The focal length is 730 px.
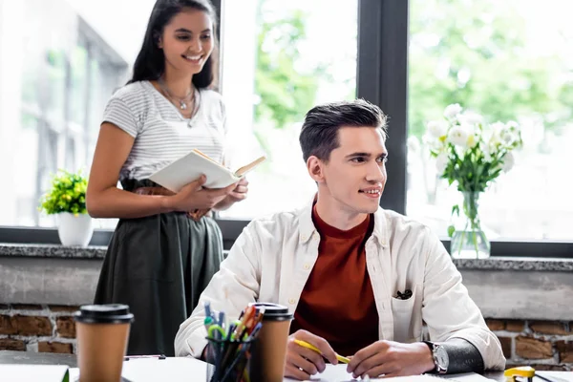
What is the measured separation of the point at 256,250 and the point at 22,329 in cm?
154

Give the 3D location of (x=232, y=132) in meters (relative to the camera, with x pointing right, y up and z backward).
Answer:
(-0.23, 0.25, -3.14)

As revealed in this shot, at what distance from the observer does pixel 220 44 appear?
311 centimetres

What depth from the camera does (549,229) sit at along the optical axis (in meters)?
2.99

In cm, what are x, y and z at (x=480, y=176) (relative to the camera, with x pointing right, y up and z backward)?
(73, 6, -273)

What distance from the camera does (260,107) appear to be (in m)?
3.11

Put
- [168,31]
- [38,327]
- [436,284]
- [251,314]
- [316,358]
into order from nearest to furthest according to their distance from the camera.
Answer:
[251,314] → [316,358] → [436,284] → [168,31] → [38,327]

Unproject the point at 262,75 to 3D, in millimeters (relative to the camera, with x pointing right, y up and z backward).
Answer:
(-105, 494, -3117)

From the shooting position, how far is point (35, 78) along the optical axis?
10.6 ft

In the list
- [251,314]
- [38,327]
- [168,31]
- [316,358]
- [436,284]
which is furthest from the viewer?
[38,327]

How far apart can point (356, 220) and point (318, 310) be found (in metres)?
0.27

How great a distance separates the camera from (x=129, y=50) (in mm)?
3158

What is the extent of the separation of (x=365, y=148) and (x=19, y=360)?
0.97m

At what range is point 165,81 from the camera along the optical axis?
2.38 metres

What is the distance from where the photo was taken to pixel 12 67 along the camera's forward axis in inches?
127

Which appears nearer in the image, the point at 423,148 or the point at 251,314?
the point at 251,314

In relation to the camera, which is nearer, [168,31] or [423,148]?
[168,31]

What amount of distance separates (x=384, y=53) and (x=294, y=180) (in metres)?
0.65

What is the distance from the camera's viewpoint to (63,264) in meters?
2.88

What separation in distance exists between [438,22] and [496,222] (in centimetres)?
87

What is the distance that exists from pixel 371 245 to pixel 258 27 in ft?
5.12

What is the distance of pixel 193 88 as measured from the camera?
247 cm

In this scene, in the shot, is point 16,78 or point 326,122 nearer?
point 326,122
